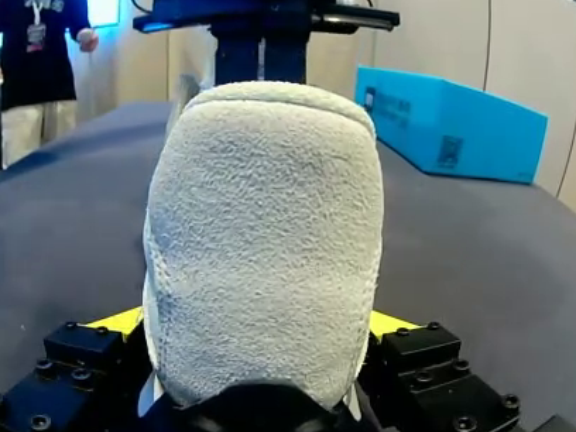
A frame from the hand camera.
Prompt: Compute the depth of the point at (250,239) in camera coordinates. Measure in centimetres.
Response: 6.8 cm

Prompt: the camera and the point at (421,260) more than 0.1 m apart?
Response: Yes

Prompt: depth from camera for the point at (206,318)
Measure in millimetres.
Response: 68 mm

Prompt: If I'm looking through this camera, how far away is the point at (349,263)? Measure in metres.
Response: 0.073 m

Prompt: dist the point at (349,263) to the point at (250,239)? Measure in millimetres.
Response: 25 mm

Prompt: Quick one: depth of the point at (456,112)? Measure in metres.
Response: 0.365 m

